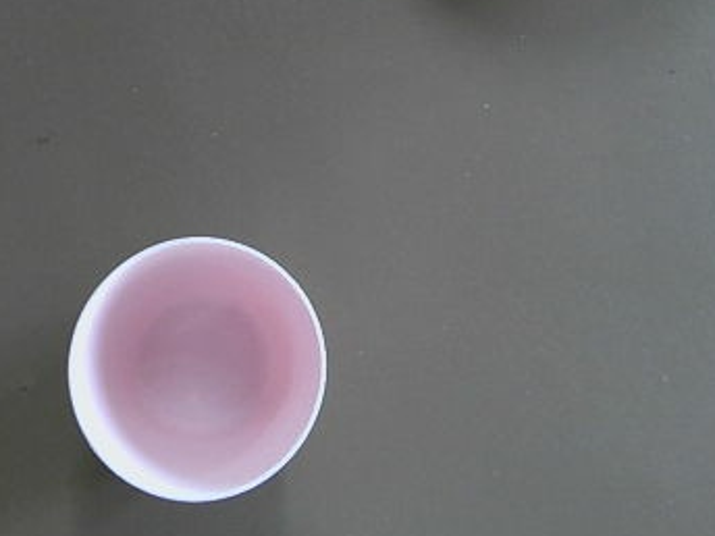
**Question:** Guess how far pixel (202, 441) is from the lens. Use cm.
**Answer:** 36.1 centimetres from the camera.

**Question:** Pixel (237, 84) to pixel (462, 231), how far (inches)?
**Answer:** My estimate is 4.2 inches.

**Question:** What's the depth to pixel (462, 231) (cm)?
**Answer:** About 38.6 centimetres.

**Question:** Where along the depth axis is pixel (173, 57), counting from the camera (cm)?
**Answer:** I'd estimate 37.4 centimetres.

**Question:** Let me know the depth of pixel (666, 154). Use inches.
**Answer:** I'd say 15.8 inches.

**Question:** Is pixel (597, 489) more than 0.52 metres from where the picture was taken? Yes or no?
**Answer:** No

